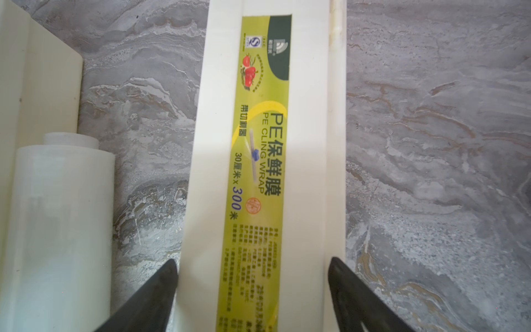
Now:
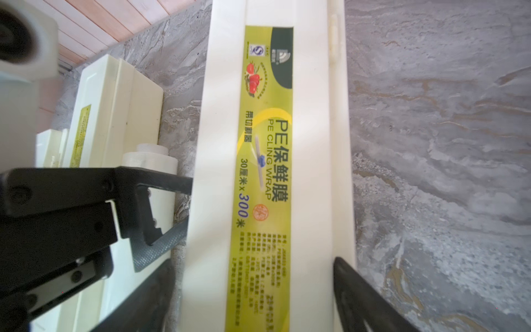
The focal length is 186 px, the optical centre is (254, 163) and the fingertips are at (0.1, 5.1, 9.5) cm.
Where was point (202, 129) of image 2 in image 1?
[198, 124]
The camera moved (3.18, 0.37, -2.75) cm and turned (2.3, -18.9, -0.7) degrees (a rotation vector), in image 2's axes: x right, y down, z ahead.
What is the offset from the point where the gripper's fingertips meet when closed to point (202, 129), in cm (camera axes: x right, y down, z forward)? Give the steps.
In image 1: (198, 124)
Lens distortion: small
Without the rotation = (198, 124) rotated by (-2.3, 18.9, 0.7) degrees = (262, 133)
Shift in x = 262 - 202 = 60 px
Pixels from centre = 262 - 254 = 8 px
Depth = (focal length * move right - pixels from centre * move ahead) / shift = (186 * 3.18 - 8 * (-2.75)) / 60 = (591.48 - (-22)) / 60 = 613.48 / 60 = 10.2 cm
Right of the camera ~ -2.9 cm
Down from the camera ~ -1.7 cm
From the fingertips = (right, down, depth) - fingertips = (-2.9, -1.7, 10.2) - (0.1, 5.1, 9.5) = (-3.0, -6.8, 0.7) cm
Between the fingers? no
